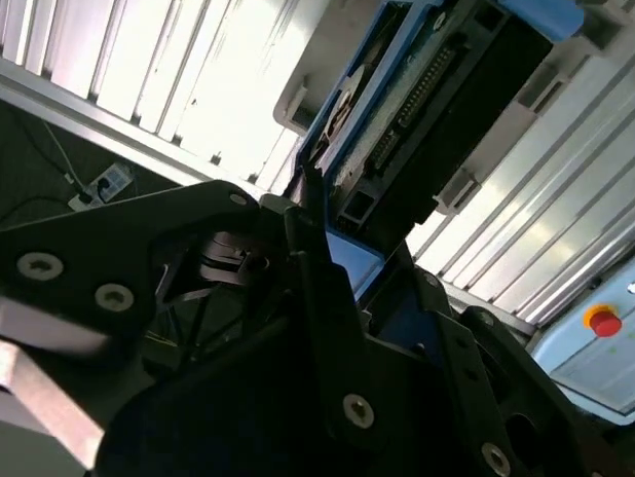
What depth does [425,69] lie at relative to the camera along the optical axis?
0.10 m

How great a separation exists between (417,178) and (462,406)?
60 millimetres

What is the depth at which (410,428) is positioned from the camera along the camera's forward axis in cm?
7.4

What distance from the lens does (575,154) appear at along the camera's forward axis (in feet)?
1.30

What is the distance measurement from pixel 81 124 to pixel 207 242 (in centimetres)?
34.8

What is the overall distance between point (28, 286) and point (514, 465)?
0.08 metres

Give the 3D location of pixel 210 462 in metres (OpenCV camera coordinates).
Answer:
(-0.015, 0.031, 0.056)

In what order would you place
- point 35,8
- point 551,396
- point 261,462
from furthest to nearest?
point 35,8, point 551,396, point 261,462

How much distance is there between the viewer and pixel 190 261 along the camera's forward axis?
10.1 cm

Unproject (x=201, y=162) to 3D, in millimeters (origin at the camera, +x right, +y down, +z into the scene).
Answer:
(-112, -74, 397)

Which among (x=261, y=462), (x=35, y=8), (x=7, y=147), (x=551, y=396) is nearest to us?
(x=261, y=462)

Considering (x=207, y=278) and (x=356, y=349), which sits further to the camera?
(x=207, y=278)

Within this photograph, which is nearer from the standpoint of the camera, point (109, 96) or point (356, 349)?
point (356, 349)

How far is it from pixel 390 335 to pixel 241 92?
305 mm

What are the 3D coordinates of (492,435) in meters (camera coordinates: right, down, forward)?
(0.031, 0.035, 0.072)

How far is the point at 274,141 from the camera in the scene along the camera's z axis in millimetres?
387

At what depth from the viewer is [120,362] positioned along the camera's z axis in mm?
65

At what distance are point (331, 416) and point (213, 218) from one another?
2.15 inches

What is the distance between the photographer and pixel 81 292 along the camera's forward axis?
0.06 m

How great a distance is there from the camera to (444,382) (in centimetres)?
8.2

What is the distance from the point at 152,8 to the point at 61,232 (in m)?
0.33

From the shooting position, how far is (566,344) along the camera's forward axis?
483mm

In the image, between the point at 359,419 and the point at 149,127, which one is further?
the point at 149,127
